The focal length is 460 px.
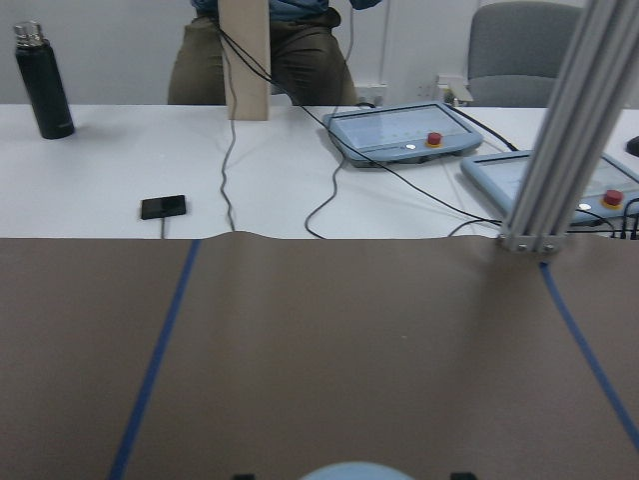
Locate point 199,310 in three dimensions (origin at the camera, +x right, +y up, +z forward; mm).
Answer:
(-122, -69, 469)

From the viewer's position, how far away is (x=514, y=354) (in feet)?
1.419

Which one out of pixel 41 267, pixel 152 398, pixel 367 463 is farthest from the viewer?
pixel 41 267

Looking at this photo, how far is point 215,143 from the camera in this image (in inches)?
38.96

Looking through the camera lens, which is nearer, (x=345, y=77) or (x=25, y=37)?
(x=25, y=37)

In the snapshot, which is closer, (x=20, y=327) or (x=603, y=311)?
(x=20, y=327)

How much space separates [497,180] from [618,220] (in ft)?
0.657

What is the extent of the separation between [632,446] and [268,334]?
1.038 feet

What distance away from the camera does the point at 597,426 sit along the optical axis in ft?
1.237

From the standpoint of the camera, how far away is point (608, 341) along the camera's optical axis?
44.6 centimetres

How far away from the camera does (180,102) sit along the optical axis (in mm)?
1211

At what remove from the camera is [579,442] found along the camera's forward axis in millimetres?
366

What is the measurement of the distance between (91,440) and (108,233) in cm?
44.8

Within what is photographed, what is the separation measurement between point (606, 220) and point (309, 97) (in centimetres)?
80.7

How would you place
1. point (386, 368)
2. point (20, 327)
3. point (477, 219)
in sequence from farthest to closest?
point (477, 219)
point (20, 327)
point (386, 368)

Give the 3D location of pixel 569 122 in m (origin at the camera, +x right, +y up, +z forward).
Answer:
(0.246, 0.117, 0.455)

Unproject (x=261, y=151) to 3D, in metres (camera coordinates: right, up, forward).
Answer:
(-0.122, 0.189, 0.968)

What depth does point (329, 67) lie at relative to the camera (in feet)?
4.145

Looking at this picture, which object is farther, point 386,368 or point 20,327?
point 20,327

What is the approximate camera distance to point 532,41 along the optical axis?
5.379 ft

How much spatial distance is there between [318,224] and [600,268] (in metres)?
0.409

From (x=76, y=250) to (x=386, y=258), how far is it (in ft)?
1.183

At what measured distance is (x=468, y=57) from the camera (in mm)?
1704
